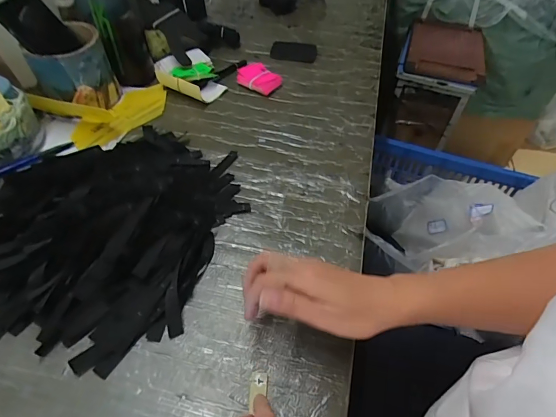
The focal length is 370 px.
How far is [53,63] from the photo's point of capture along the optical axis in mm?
526

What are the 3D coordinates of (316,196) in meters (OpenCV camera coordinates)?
(0.051, -0.017, 0.499)

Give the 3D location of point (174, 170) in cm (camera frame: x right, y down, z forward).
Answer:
(-14.0, -5.1, 50.4)

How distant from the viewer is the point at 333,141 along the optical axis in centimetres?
57.1

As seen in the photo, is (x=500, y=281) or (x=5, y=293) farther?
(x=5, y=293)

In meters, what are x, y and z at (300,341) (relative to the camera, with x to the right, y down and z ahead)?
(0.022, 0.132, 0.373)

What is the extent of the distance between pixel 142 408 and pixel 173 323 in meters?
0.078

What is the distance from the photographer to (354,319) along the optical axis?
307 mm

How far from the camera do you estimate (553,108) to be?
166.3cm

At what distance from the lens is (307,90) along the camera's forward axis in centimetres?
66.0

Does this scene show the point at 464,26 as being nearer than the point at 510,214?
No

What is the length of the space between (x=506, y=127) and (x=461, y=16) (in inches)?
20.27

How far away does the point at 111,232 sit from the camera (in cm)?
42.0

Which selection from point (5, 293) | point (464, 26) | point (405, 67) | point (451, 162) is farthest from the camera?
point (464, 26)

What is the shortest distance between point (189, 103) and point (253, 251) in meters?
0.308

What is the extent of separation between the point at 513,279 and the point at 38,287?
0.467 m

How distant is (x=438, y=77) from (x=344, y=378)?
1.016 metres

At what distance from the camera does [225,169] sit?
52.9 centimetres

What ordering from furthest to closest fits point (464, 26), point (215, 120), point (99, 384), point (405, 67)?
point (464, 26), point (405, 67), point (215, 120), point (99, 384)

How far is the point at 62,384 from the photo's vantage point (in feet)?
1.127

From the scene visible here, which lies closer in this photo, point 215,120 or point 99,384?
point 99,384

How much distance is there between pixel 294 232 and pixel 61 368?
0.910 feet

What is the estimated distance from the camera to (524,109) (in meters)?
1.486
